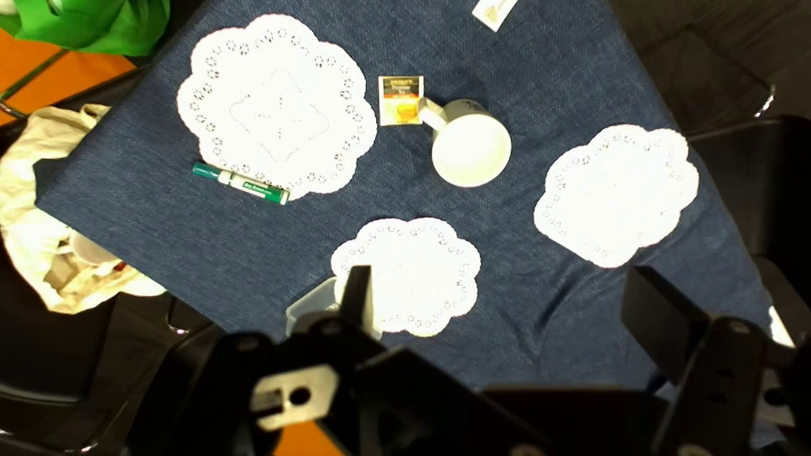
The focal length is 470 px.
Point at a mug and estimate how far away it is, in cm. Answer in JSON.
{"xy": [471, 147], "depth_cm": 58.6}
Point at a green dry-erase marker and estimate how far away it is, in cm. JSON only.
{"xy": [274, 194], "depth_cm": 66.8}
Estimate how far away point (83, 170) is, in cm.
63.2
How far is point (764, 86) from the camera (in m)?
1.51
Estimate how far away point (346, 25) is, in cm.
55.7
